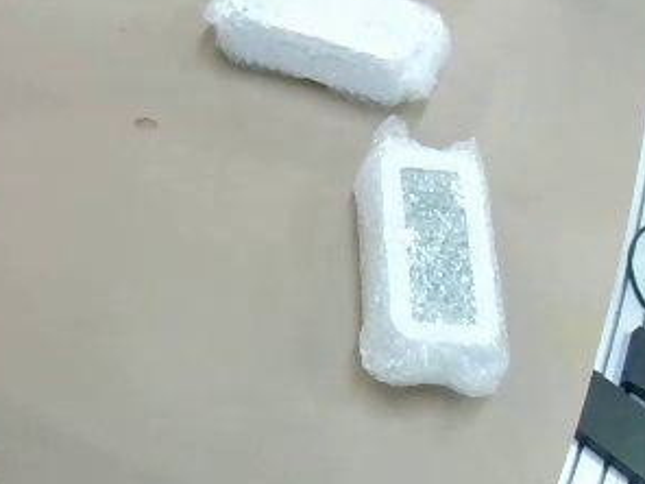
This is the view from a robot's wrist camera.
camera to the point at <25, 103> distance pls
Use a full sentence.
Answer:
The depth of the point at <25, 103> is 55.0 cm.
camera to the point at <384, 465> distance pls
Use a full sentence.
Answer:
The depth of the point at <384, 465> is 46.9 cm.
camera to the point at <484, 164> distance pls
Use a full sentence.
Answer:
The depth of the point at <484, 164> is 60.5 cm.
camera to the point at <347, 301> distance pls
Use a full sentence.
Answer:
The depth of the point at <347, 301> is 51.9 cm.
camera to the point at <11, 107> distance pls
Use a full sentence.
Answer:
The depth of the point at <11, 107> is 54.6 cm.
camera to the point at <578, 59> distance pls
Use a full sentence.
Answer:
The depth of the point at <578, 59> is 69.7 cm.
